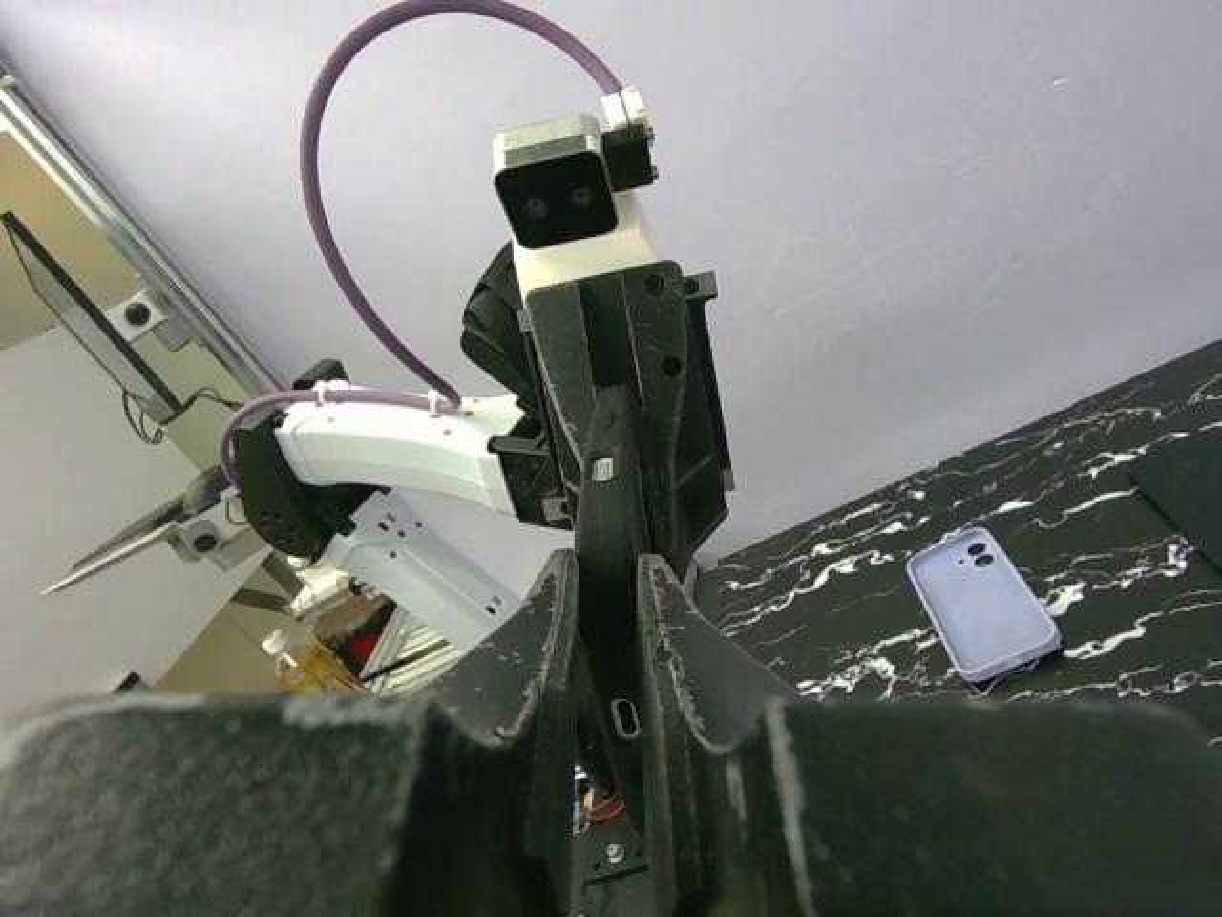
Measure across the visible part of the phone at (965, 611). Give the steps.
Physical size ≈ 7.6 cm
Opposite edges: (934, 627), (1023, 583)
Size in pixels = √((1023 − 934)² + (627 − 583)²) = 99 px
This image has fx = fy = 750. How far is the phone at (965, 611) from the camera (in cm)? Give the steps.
Depth = focal length × physical size ÷ size in pixels = 750 × 7.6 ÷ 99 = 57.6 cm
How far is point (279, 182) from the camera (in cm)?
75.2
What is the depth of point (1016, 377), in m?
0.76
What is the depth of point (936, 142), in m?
0.67
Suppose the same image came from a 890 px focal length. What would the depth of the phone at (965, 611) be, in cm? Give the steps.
Depth = focal length × physical size ÷ size in pixels = 890 × 7.6 ÷ 99 = 68.3 cm
